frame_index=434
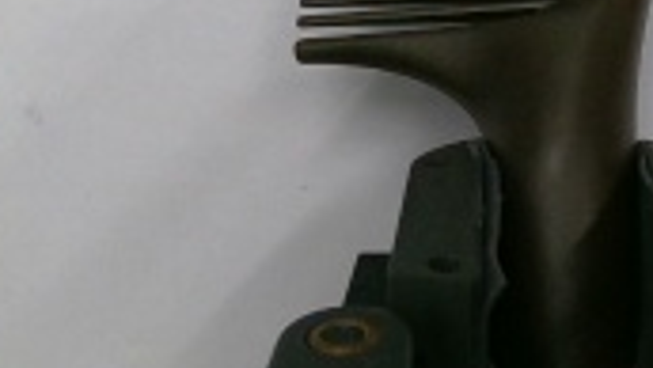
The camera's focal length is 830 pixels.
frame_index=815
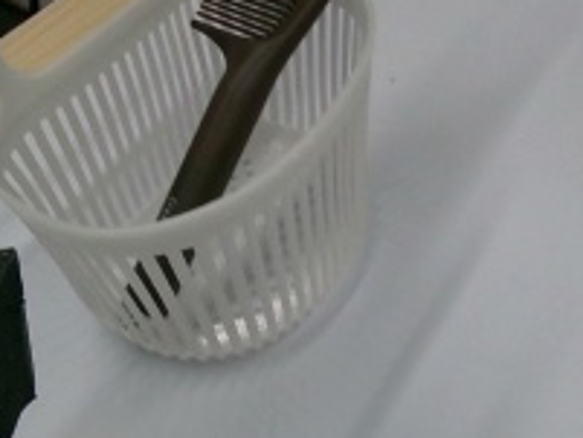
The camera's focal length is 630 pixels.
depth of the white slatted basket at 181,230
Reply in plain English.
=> The white slatted basket at 181,230 sits 16.4 centimeters from the camera.
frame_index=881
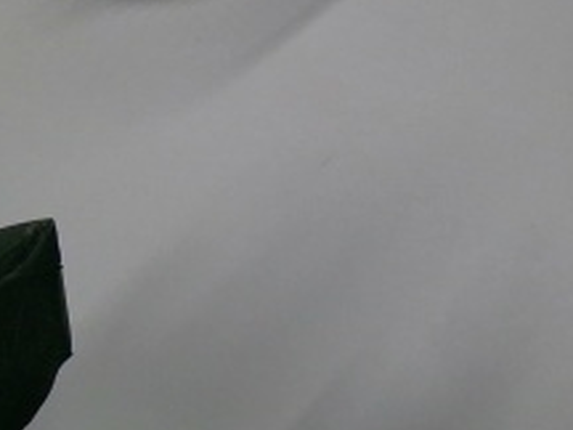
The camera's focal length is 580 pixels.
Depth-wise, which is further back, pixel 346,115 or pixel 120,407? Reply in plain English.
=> Checking pixel 346,115 against pixel 120,407, the farther from the camera turns out to be pixel 346,115.
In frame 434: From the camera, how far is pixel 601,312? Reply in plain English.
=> Pixel 601,312 lies at roughly 8.6 centimeters from the camera.
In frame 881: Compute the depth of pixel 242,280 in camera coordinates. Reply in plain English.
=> Pixel 242,280 appears at a camera distance of 16.7 centimeters.
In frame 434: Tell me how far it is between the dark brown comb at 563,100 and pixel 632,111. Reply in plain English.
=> distance from the dark brown comb at 563,100 to pixel 632,111 is roughly 1.0 centimeters
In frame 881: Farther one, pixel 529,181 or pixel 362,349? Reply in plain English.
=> Of pixel 529,181 and pixel 362,349, the more remote from the camera is pixel 529,181.
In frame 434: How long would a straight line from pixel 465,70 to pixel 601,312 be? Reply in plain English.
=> The real-world distance between pixel 465,70 and pixel 601,312 is approximately 3.2 centimeters.
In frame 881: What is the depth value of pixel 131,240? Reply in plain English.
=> The distance between the lens and pixel 131,240 is 17.6 centimeters.
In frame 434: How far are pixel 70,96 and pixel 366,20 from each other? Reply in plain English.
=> A straight line from pixel 70,96 to pixel 366,20 would be 5.7 centimeters long.
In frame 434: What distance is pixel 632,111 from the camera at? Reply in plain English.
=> The range from the camera to pixel 632,111 is 9.1 centimeters.
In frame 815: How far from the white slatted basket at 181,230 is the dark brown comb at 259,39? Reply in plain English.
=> Going straight from the dark brown comb at 259,39 to the white slatted basket at 181,230 covers 8.9 centimeters.
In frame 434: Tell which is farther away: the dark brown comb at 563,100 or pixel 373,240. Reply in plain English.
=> Measured from the camera, the farther of the dark brown comb at 563,100 and pixel 373,240 is pixel 373,240.
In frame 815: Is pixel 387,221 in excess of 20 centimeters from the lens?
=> yep
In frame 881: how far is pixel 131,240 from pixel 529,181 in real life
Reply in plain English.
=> The estimated distance from pixel 131,240 to pixel 529,181 is 12.7 centimeters.
